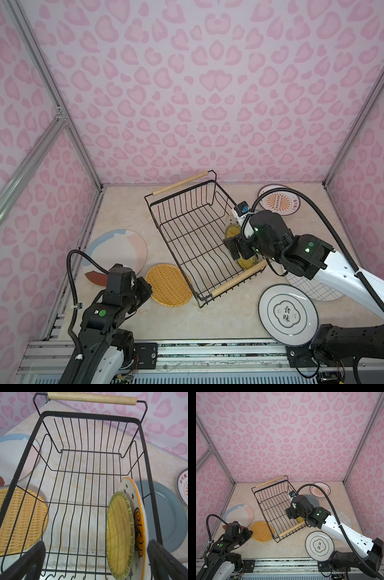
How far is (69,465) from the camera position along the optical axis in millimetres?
436

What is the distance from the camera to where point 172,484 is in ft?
1.337

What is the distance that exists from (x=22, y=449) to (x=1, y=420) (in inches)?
9.19

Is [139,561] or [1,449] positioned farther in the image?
[1,449]

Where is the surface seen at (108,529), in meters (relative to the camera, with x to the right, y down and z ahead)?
(0.038, 0.106, 0.272)

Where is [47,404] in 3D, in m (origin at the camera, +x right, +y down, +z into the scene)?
(-0.265, -0.441, 0.613)

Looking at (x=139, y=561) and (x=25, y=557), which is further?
(x=139, y=561)

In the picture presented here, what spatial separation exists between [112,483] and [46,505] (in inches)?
9.72

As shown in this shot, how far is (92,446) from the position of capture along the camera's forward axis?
482mm

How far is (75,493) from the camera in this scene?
386mm

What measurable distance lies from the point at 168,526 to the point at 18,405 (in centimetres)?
86.7

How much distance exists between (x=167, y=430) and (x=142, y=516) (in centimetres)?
47.0

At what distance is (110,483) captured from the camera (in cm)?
40.4

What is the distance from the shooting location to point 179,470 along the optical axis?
0.434 m

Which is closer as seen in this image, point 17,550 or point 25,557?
point 25,557

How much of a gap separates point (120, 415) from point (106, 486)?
0.355m

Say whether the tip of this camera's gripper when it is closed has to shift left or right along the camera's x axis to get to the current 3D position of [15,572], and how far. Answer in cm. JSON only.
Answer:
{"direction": "left", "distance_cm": 4.8}

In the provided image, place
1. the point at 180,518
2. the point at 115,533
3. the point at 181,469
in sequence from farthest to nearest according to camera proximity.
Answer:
the point at 181,469, the point at 180,518, the point at 115,533

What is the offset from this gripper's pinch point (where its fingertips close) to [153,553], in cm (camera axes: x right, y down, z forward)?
(4.6, -0.2, -1.3)

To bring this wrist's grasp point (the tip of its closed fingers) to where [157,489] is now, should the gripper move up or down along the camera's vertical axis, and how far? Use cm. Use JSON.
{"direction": "up", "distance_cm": 3.9}

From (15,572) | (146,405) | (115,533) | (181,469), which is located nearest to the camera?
(15,572)

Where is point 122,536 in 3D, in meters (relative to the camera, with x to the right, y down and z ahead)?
(0.053, 0.088, 0.196)

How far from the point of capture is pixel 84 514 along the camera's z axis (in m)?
0.356

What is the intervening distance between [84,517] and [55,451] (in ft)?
0.981

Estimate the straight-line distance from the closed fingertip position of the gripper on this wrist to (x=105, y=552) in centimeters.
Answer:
25.2

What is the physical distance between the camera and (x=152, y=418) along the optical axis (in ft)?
1.461

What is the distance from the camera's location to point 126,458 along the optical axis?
0.456 meters
